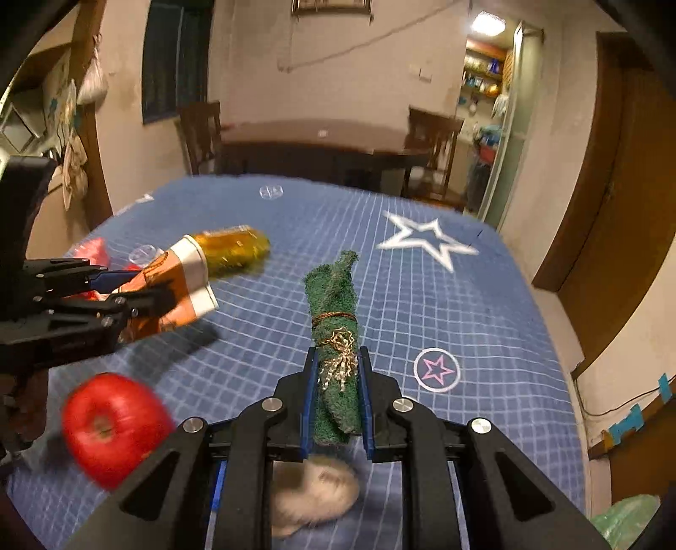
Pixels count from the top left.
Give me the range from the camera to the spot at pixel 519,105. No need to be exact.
136 cm.
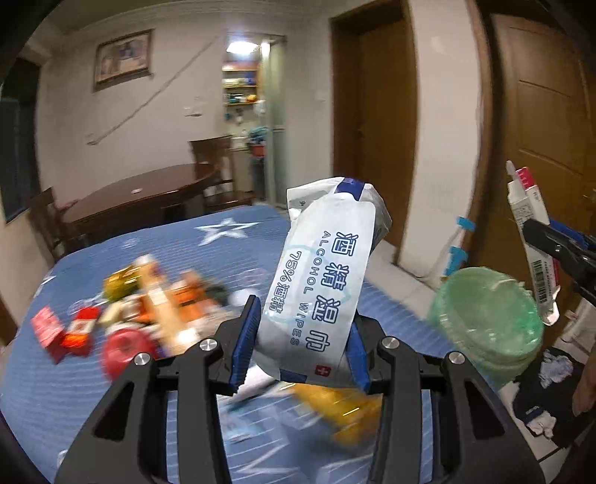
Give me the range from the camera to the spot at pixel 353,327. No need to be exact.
9 cm.
